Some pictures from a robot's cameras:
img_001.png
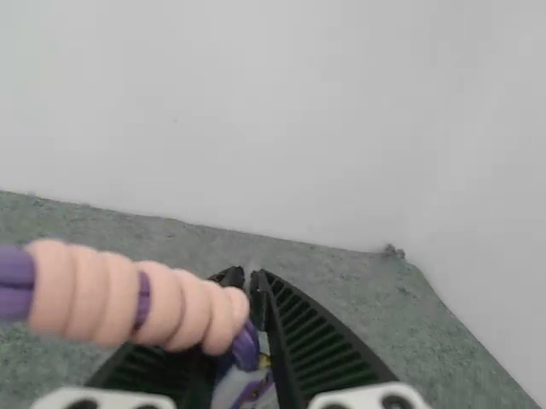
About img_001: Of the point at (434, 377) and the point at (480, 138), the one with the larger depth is the point at (480, 138).
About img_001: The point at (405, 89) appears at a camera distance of 0.522 m.
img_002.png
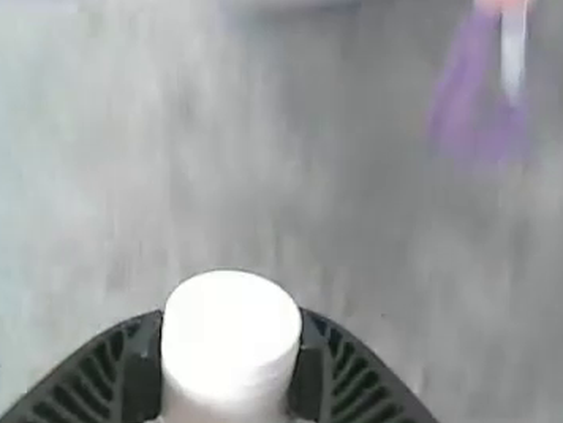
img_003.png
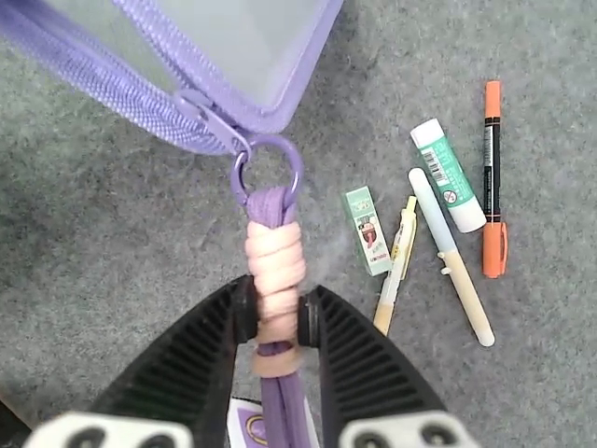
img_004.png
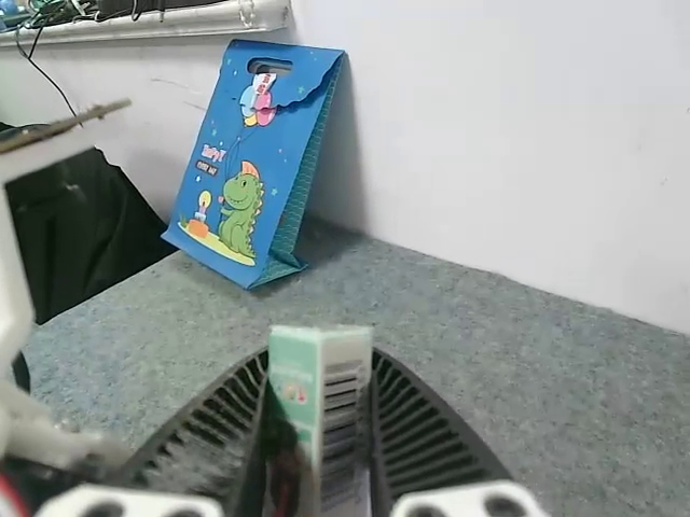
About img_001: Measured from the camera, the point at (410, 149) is 0.579 m away.
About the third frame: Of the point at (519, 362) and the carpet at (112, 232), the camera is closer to the carpet at (112, 232).
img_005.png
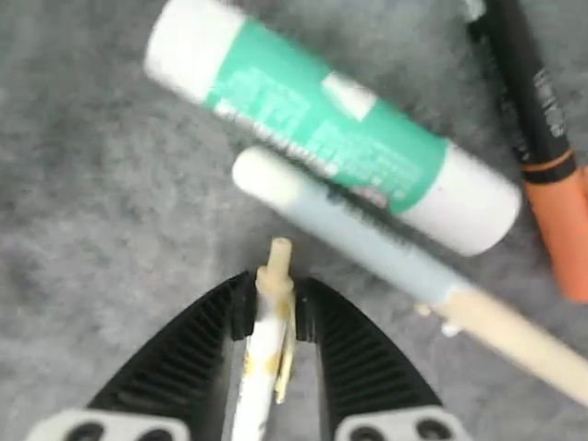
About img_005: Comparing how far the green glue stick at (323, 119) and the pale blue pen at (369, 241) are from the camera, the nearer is the green glue stick.
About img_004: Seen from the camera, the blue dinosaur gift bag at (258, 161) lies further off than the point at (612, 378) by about 0.204 m.
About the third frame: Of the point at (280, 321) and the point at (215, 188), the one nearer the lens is the point at (280, 321).
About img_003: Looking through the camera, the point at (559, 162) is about 0.321 m away.
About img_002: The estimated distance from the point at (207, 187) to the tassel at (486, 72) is 0.128 m.
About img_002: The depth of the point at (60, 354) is 0.314 m.
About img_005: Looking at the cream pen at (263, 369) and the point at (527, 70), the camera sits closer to the point at (527, 70).
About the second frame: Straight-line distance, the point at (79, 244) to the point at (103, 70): 0.089 m.
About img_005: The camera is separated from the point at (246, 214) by 0.111 m.
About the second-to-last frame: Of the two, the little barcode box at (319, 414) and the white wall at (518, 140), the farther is the white wall.
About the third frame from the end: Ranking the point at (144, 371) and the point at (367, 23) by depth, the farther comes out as the point at (367, 23).
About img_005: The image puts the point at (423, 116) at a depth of 0.098 m.
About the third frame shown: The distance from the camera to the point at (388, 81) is 0.296 m.
